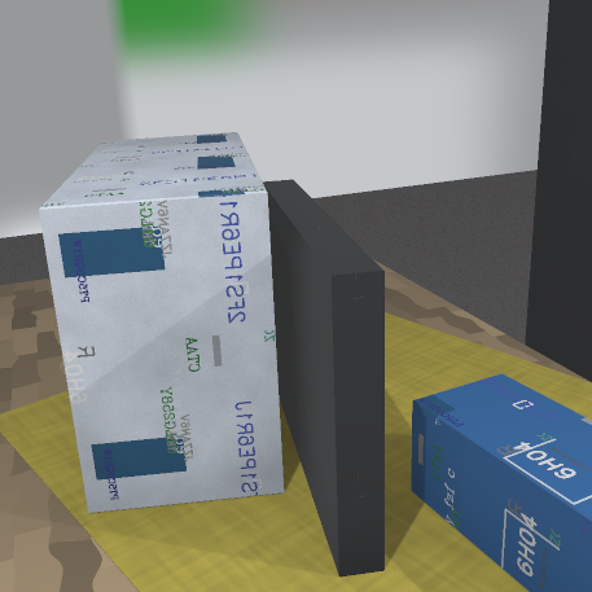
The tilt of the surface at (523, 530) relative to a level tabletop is 90°.
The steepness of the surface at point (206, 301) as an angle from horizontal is 90°.
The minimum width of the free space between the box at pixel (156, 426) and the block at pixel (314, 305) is 0.8 cm.
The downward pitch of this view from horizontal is 20°.
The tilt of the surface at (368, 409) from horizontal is 90°.
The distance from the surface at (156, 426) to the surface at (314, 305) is 11.0 cm.
